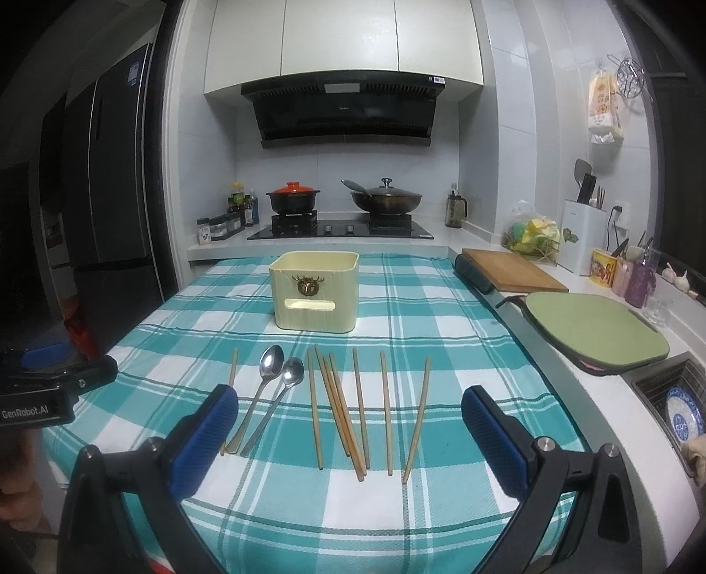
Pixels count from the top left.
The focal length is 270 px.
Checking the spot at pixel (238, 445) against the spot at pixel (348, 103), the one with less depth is the spot at pixel (238, 445).
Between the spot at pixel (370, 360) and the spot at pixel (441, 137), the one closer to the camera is the spot at pixel (370, 360).
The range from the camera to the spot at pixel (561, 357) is 0.309 m.
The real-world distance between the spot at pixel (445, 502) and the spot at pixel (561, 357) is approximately 0.273 m.
